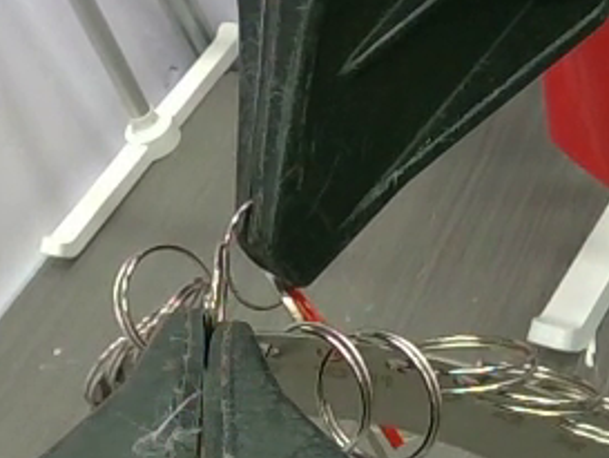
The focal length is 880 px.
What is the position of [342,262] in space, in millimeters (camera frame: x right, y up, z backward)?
(29, -28, -728)

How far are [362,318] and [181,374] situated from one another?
1.873 feet

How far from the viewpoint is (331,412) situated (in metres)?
0.153

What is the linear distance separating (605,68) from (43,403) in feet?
1.717

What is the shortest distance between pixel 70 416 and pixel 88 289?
150 millimetres

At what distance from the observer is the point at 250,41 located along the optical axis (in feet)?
0.507

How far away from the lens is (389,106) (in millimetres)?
156

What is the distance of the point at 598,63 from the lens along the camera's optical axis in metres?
0.474

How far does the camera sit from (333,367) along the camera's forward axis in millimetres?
156

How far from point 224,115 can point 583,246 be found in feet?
1.488

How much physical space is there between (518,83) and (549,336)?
43.7cm

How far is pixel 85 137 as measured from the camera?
3.123 feet

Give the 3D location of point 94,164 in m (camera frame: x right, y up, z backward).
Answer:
(-0.237, 0.073, -0.968)

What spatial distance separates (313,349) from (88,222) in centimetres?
75.2

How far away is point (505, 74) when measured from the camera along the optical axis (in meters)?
0.165

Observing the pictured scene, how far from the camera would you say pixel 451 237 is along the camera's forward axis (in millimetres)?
702

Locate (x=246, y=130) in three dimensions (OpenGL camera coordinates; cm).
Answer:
(-1.1, 1.7, -15.5)

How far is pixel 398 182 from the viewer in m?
0.160
